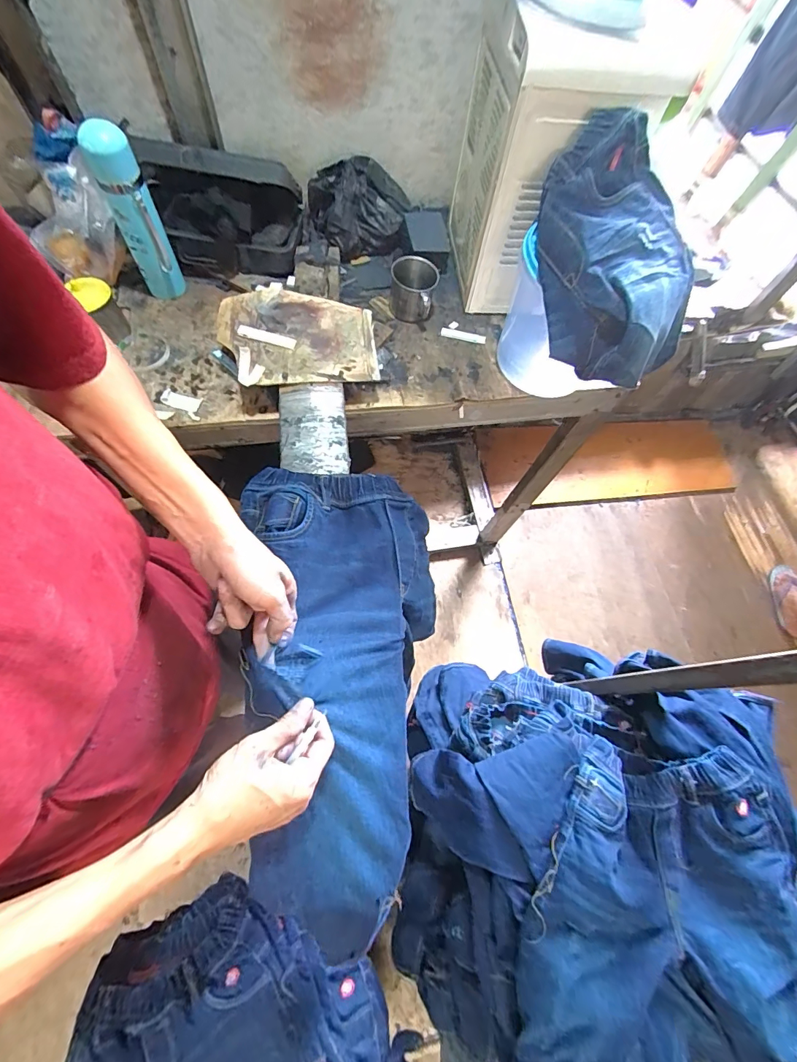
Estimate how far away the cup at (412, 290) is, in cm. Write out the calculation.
Endpoints: (414, 255), (414, 324)
Physical size ~ 12.2 cm
Apparent size = 324 - 255 = 69 px
Focal length ~ 420 px
Depth = focal length * physical size / apparent size = 420 * 12.2 / 69 = 74.3 cm
